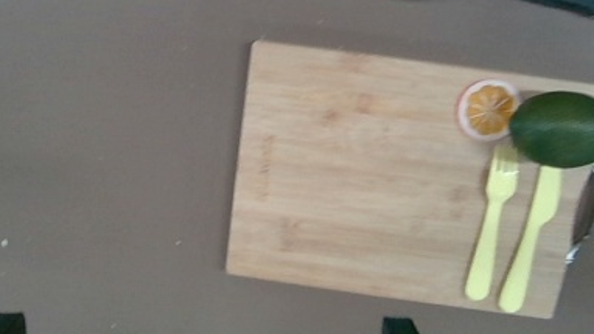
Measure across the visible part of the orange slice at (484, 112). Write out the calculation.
True size ≈ 5.8 cm
Edges: (475, 139), (497, 79)
Apparent size = √((497 − 475)² + (139 − 79)²) = 64 px
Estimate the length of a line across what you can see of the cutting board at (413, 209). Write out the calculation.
True size ≈ 23.7 cm
Edges: (402, 298), (432, 62)
Apparent size = √((432 − 402)² + (298 − 62)²) = 238 px
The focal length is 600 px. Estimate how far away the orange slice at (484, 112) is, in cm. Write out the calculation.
Distance = focal length × true size / apparent size = 600 × 5.8 / 64 = 54.4 cm
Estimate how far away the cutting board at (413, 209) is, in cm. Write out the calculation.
Distance = focal length × true size / apparent size = 600 × 23.7 / 238 = 59.7 cm
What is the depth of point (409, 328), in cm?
13.9
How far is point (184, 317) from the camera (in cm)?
64.3
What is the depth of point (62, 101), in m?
0.602
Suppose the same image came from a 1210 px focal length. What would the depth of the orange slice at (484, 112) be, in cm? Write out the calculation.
Distance = focal length × true size / apparent size = 1210 × 5.8 / 64 = 109.7 cm
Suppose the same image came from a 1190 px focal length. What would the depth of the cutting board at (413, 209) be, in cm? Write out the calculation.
Distance = focal length × true size / apparent size = 1190 × 23.7 / 238 = 118.5 cm
